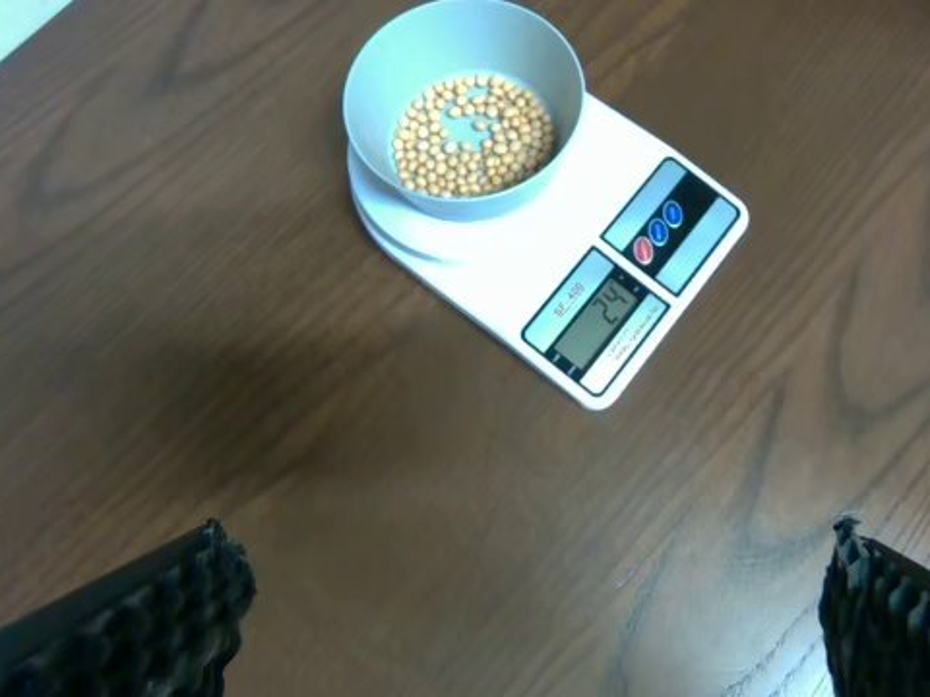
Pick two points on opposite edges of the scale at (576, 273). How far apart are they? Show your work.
Physical span ≈ 15.2 cm
Edge pixels: (457, 309), (610, 108)
Apparent span = √((610 − 457)² + (309 − 108)²) = 253 px
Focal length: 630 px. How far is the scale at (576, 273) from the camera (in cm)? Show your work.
Depth = focal length × physical span / apparent span = 630 × 15.2 / 253 = 37.8 cm
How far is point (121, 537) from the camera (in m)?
0.332
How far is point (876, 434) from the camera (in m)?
0.340
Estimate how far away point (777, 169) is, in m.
0.386
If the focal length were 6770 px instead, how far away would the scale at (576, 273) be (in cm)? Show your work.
Depth = focal length × physical span / apparent span = 6770 × 15.2 / 253 = 406.7 cm
